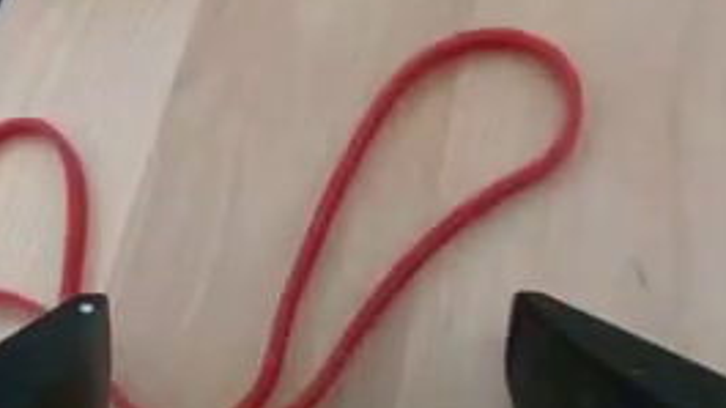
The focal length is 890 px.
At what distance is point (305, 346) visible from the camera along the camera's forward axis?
4.80 inches

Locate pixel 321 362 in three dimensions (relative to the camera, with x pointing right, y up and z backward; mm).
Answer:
(-6, -21, -120)

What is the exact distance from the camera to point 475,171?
0.128 meters

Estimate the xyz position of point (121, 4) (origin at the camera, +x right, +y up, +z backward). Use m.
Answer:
(-0.044, 0.037, -0.157)

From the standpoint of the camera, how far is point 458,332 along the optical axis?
119mm

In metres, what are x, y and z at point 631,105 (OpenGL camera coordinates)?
(0.036, 0.014, -0.128)

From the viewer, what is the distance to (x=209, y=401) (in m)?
0.121

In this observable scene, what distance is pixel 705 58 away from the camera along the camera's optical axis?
12.9 centimetres

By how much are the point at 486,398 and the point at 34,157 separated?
0.085 metres

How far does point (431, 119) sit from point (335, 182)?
17 mm

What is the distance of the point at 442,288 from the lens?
12.2 centimetres

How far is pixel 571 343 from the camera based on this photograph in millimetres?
94

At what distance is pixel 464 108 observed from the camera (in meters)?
0.133

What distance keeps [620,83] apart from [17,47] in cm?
10.4

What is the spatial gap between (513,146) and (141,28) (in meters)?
0.069

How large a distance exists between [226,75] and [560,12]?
5.3 cm

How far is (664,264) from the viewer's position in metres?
0.118
